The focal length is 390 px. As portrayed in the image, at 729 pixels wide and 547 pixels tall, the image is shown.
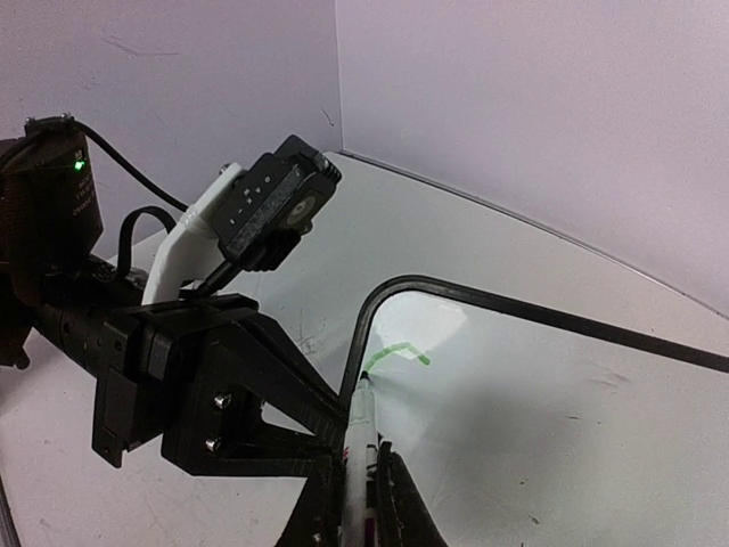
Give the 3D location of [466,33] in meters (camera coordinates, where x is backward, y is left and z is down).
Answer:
(-0.494, -0.165, -0.359)

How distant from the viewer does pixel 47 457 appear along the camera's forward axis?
0.26 meters

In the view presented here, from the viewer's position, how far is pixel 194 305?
5.88 inches

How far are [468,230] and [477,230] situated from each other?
0.52 inches

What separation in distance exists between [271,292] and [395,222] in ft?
0.68

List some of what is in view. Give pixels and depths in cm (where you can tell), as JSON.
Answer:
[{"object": "marker", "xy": [361, 440], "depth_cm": 9.7}, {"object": "board", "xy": [547, 410]}]

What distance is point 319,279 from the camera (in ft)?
1.49

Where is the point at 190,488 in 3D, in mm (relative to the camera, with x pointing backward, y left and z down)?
(-258, 129, 167)

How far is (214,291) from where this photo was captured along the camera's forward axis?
160 millimetres

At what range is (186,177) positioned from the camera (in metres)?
0.58

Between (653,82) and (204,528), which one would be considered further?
(653,82)

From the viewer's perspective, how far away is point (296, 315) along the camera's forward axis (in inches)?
16.16

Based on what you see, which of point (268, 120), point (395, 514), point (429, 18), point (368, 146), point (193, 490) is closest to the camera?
point (395, 514)

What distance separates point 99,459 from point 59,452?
0.05 metres

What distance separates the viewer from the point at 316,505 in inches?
2.73

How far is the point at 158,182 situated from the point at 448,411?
561 millimetres

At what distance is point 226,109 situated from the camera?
1.898 feet
